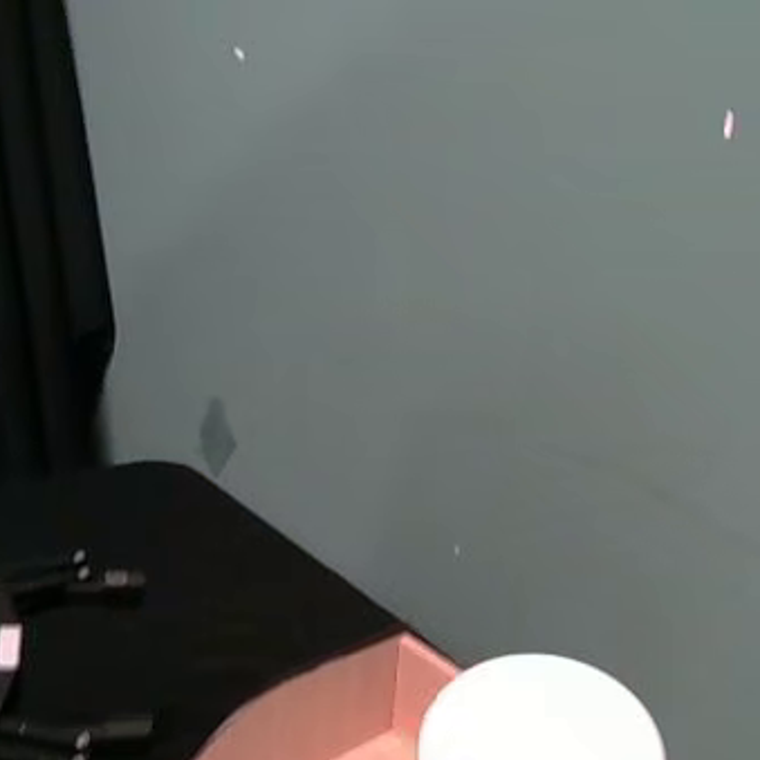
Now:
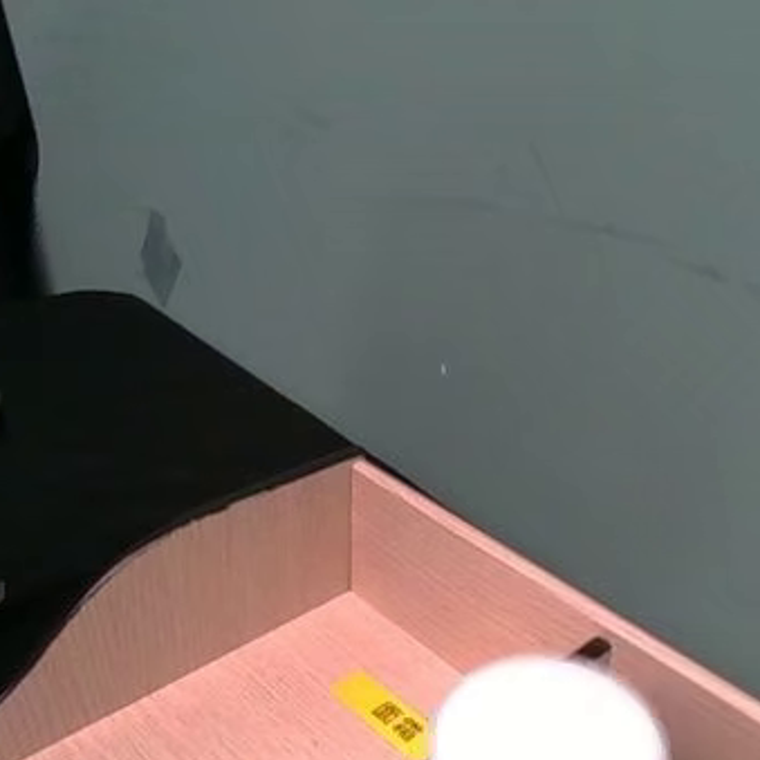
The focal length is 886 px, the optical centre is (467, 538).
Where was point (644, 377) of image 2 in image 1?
[616, 569]
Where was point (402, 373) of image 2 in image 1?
[423, 550]
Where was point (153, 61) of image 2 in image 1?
[229, 290]
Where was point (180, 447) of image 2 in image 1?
[234, 603]
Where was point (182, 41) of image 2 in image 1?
[256, 279]
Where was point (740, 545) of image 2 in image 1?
[691, 703]
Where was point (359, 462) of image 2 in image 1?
[405, 637]
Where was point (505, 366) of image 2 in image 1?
[508, 552]
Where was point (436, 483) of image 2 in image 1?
[447, 640]
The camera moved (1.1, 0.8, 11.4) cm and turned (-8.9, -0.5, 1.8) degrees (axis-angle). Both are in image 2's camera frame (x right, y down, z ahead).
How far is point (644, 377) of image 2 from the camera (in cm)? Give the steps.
In image 1: (616, 569)
Lens distortion: small
With the camera's turn undone = (616, 569) rotated by (8.9, 0.5, -1.8) degrees = (624, 426)
Parallax in y = 426 - 377 = 49 px
Pixels from centre = 426 - 538 = -112 px
Depth = (focal length * move down - pixels from centre * move ahead) / parallax = (886 * 0.8 - (-112) * 11.4) / 49 = (708.8 - (-1276.8)) / 49 = 1985.6 / 49 = 40.5 cm
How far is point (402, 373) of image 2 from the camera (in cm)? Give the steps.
In image 1: (423, 550)
Lens distortion: small
With the camera's turn undone = (423, 550) rotated by (8.9, 0.5, -1.8) degrees = (429, 413)
Parallax in y = 413 - 373 = 40 px
Pixels from centre = 413 - 538 = -125 px
Depth = (focal length * move down - pixels from centre * move ahead) / parallax = (886 * 0.8 - (-125) * 11.4) / 40 = (708.8 - (-1425)) / 40 = 2133.8 / 40 = 53.3 cm
